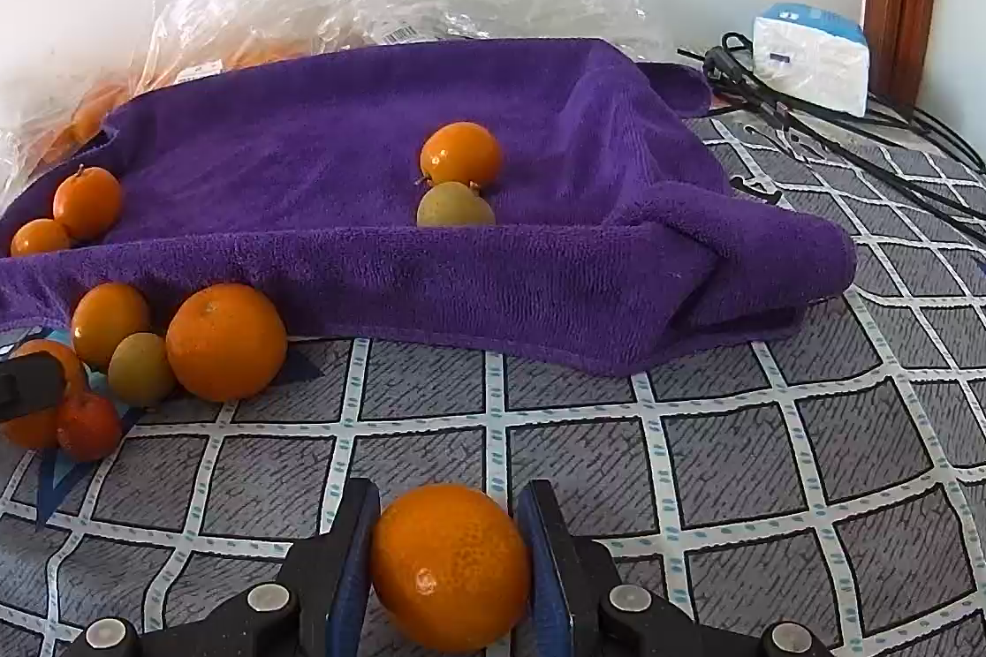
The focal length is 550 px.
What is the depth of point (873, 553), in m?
0.10
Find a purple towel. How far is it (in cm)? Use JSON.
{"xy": [622, 255], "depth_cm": 13.9}
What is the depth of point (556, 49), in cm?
27.5
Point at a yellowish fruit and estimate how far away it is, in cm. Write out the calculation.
Location: (450, 203)
Edge pixels: (419, 203), (489, 203)
Size in the image = 489 - 419 = 70 px
Physical size ≈ 2.4 cm
Depth = focal length × physical size / size in the image = 550 × 2.4 / 70 = 18.9 cm
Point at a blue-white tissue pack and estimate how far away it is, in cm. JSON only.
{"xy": [808, 52], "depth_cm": 26.9}
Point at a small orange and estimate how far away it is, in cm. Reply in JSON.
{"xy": [450, 570], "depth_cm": 9.2}
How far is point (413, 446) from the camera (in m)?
0.15
